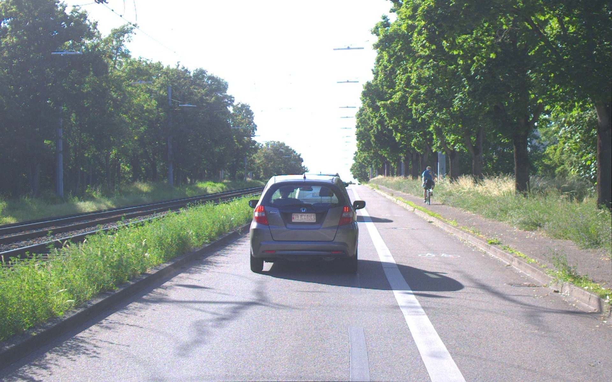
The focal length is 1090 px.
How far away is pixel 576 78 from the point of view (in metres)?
24.3

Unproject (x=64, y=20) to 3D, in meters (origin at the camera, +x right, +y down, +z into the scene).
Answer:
(-14.01, -9.72, 63.98)

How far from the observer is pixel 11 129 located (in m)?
71.2

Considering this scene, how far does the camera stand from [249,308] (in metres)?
12.5

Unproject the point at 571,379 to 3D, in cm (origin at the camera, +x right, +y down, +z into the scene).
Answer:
(204, 147, 835)

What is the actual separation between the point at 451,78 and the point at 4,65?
35887mm

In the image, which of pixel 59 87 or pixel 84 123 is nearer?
pixel 59 87

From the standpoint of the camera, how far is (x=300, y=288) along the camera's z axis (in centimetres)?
1468

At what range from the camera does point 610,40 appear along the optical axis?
23.9m

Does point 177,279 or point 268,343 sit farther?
point 177,279

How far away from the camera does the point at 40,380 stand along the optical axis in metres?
8.09

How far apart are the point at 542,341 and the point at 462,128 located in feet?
130

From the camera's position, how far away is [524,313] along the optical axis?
12349mm

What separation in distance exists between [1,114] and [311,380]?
6478cm

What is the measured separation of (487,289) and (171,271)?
14.7 feet

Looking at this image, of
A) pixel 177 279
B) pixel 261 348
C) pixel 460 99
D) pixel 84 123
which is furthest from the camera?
pixel 84 123

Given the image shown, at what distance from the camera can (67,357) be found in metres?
9.09

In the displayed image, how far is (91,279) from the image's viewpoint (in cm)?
1176

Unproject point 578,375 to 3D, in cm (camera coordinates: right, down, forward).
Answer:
(215, 147, 853)

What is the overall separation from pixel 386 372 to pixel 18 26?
63.4 meters

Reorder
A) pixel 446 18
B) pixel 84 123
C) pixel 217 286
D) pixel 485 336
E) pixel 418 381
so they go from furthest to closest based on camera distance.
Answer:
1. pixel 84 123
2. pixel 446 18
3. pixel 217 286
4. pixel 485 336
5. pixel 418 381

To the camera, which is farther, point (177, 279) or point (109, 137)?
point (109, 137)

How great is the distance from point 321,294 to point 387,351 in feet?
14.9
